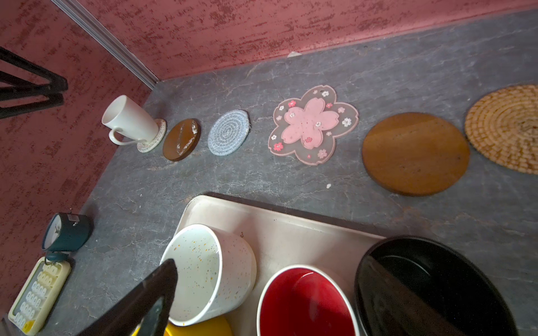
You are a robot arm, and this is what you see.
(1) If objects in the photo were listed from top to bottom, which of the speckled cup located at x=211, y=254 or the red-lined cup located at x=303, y=306 would come earlier?
Solution: the speckled cup
(2) Which side of the red-lined cup located at x=303, y=306 do I put my fingers on to slide it closer to the gripper, right or left, in the camera view?
Solution: right
(3) In this photo, which way should my eyes move to go from the speckled cup located at x=211, y=254 to the red-lined cup located at x=303, y=306, right or left?
Solution: right
